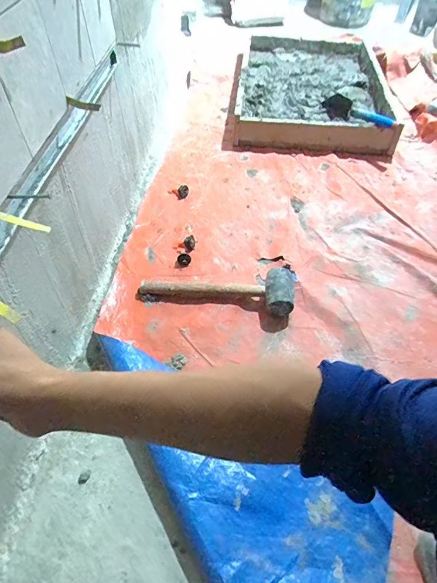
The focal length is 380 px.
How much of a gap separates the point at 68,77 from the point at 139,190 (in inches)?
19.67

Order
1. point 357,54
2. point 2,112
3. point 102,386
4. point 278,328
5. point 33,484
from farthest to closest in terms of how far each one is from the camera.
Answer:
point 357,54 > point 278,328 > point 33,484 > point 2,112 > point 102,386

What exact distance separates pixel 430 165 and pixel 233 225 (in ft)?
2.569

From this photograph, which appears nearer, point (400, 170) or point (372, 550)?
point (372, 550)

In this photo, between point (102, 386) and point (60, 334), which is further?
point (60, 334)

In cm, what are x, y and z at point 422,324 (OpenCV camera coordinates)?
(45.2, 7.3, 84.1)

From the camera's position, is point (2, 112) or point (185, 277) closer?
point (2, 112)

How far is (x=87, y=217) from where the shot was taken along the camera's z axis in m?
0.775

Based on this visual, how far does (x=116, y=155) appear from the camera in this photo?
0.922 m

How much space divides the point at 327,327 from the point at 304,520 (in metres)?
0.380

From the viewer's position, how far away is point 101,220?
847mm

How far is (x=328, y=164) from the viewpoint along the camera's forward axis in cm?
123.5

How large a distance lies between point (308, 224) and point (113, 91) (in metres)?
0.590

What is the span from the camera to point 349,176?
1.215 m

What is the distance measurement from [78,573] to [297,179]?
42.95 inches

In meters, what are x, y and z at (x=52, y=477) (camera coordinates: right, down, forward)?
(-0.271, 0.303, 0.620)

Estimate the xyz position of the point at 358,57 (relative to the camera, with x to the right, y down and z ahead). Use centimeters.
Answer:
(66.3, -110.8, 180.4)

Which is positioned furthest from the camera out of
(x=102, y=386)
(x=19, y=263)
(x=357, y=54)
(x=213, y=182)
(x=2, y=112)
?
(x=357, y=54)

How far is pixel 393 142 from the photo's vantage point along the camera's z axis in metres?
1.295

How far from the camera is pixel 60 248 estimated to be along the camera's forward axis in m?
0.663

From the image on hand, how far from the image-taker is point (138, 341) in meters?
0.790

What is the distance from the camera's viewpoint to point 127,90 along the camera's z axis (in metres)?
0.971

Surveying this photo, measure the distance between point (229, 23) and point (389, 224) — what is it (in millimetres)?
1801
